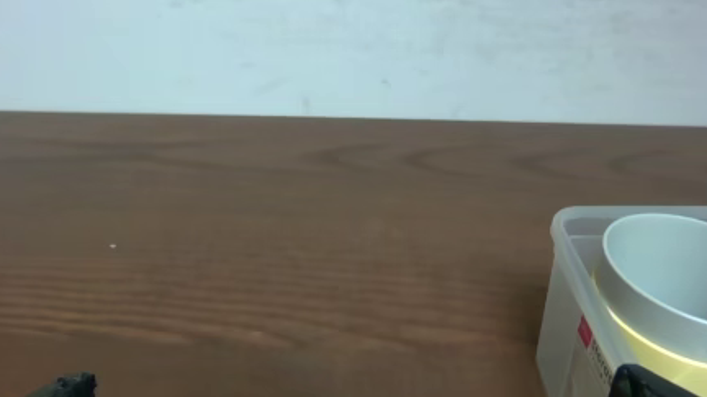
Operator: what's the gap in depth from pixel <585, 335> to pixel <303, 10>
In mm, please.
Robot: around 321 mm
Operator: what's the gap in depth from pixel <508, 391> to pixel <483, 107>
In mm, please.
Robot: around 295 mm
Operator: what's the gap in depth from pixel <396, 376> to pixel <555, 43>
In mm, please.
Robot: around 249 mm
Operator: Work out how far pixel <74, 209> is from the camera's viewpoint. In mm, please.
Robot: around 446 mm
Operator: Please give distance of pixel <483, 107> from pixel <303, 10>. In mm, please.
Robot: around 220 mm
